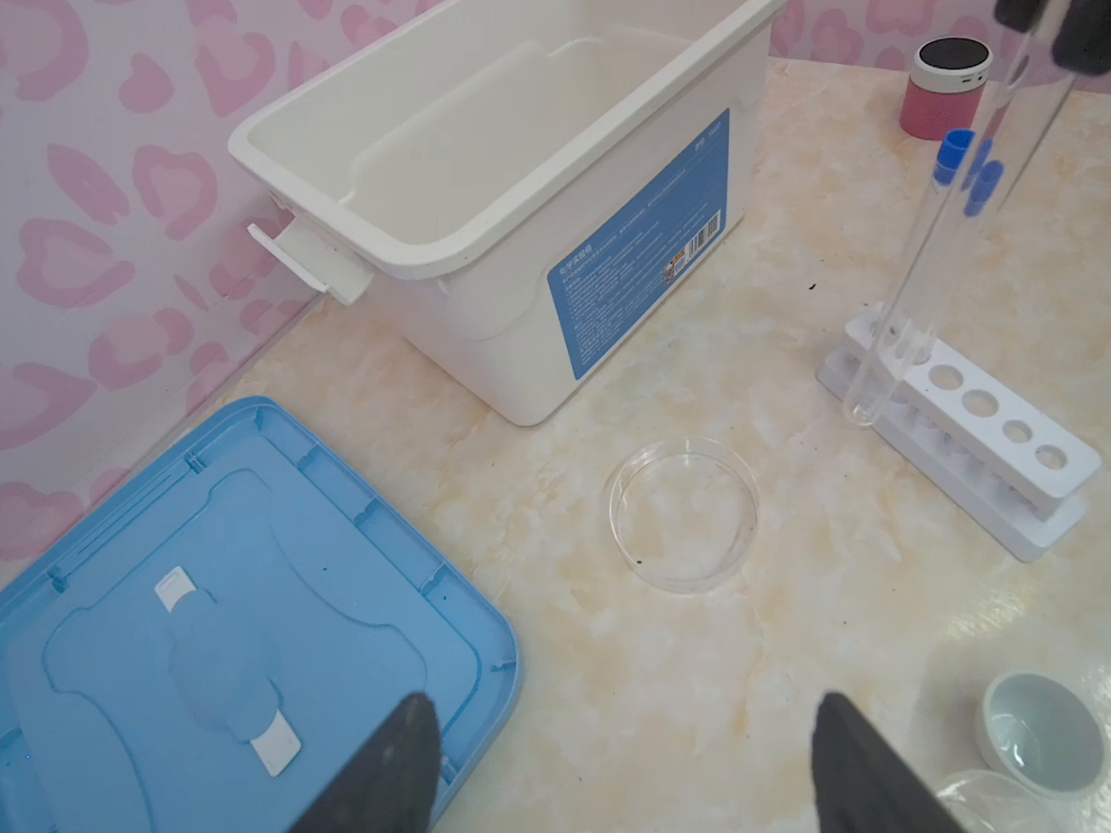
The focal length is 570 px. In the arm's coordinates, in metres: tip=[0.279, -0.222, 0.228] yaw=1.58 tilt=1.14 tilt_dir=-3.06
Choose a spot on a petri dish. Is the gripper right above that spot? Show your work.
Petri dish: pixel (682, 496)
Where the gripper would land: (691, 828)
Offset right in the image ≈ 0.007 m
Offset up in the image ≈ 0.161 m
Image right, in the arm's axes = (cos(yaw), sin(yaw)) = (cos(1.58), sin(1.58)) = (-0.009, 1.000)
Image up, in the arm's axes = (-sin(yaw), cos(yaw)) = (-1.000, -0.009)
Move = offset right × image right + offset up × image up = 0.007 × (-0.009, 1.000) + 0.161 × (-1.000, -0.009) = (-0.161, 0.006) m
New position = tip + move = (0.279, -0.222) + (-0.161, 0.006) = (0.118, -0.216) m
Distance to move = √((-0.161)² + 0.006²) = 0.161 m
Lined up (within 0.02 m)? 0.161 ≥ 0.02, so no
